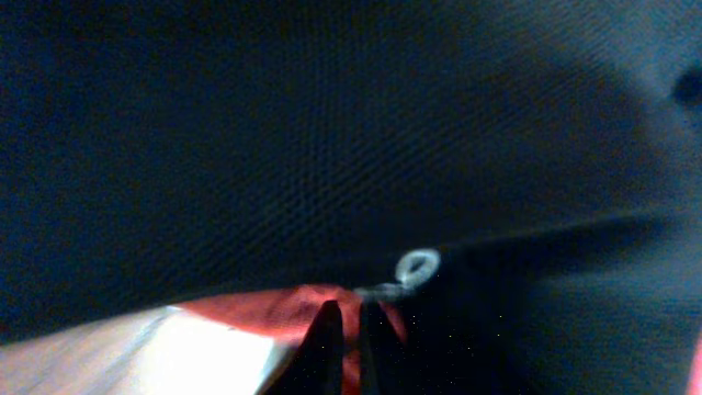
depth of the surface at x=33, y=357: 3.9 in.
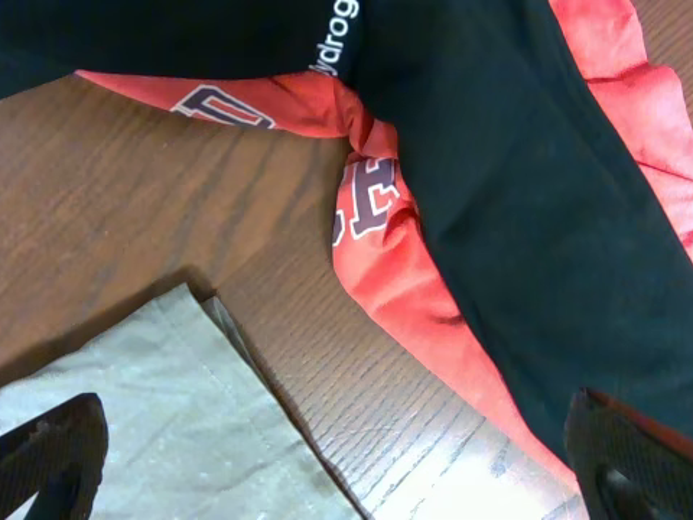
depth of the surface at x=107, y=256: 9.6 in.
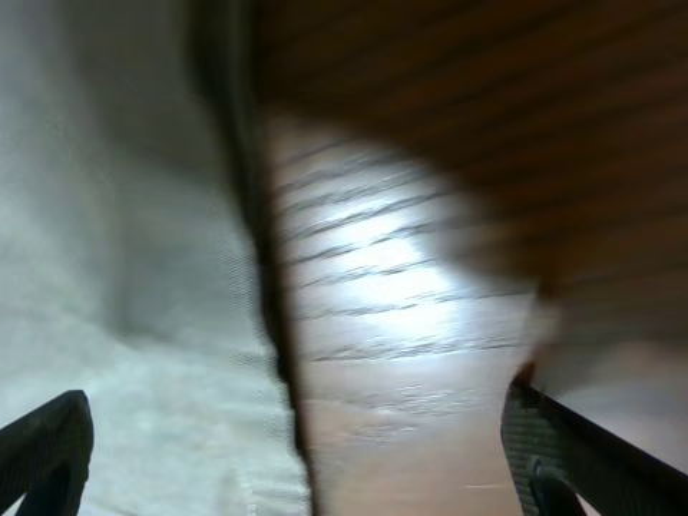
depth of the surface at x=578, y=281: 3.1 in.
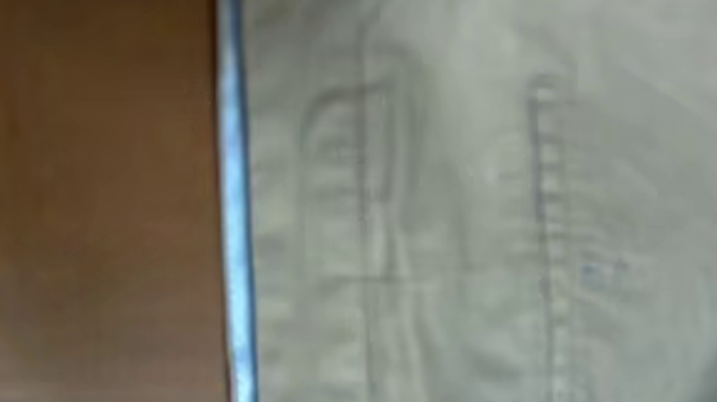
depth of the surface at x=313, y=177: 11.1 in.
